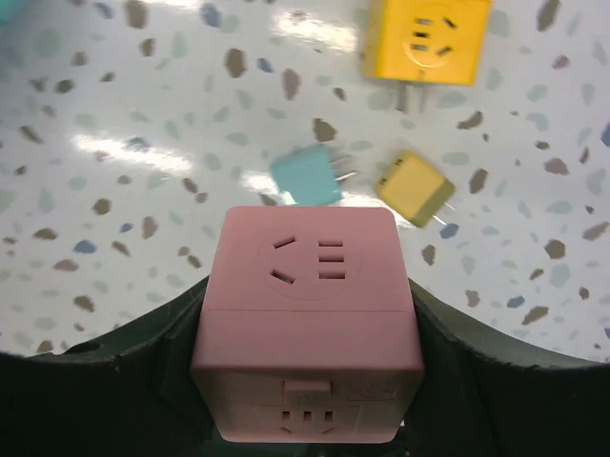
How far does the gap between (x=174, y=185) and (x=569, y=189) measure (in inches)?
12.43

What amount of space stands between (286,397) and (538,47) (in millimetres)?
288

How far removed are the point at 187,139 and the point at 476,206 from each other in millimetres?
233

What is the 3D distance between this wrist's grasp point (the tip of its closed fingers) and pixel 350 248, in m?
0.038

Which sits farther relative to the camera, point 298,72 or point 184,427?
point 298,72

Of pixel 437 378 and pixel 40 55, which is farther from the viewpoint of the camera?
pixel 40 55

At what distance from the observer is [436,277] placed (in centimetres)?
32.9

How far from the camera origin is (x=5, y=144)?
0.279 m

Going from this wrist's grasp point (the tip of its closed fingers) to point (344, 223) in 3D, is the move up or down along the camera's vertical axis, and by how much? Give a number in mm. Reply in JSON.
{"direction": "up", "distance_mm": 22}

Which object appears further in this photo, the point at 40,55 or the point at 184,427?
the point at 40,55

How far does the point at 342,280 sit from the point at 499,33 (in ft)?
0.800

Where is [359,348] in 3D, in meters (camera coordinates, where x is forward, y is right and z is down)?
(0.093, 0.012, 0.029)

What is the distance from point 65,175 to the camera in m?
0.289

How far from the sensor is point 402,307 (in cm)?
10.3

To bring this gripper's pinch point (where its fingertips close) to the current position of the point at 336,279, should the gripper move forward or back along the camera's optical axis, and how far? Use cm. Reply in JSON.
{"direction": "back", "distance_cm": 4.1}

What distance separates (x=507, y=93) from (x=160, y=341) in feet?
0.943

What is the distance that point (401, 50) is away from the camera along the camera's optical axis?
20.6 cm

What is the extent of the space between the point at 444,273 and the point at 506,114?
0.137 m

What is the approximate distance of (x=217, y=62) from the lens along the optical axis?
0.260m

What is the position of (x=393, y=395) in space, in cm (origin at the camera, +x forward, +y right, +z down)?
(10.0, 2.1, 4.3)

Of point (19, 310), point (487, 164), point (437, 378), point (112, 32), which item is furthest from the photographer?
point (19, 310)

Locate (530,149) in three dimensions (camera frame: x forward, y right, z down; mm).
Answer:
(286, 168, -66)

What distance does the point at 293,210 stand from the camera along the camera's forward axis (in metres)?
0.128

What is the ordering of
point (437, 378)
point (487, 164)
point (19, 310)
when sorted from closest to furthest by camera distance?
point (437, 378)
point (487, 164)
point (19, 310)

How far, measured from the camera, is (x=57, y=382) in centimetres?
4.9

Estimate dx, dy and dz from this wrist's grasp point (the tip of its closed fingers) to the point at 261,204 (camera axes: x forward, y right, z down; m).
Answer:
(0.151, -0.039, -0.042)

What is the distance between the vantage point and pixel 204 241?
312 mm
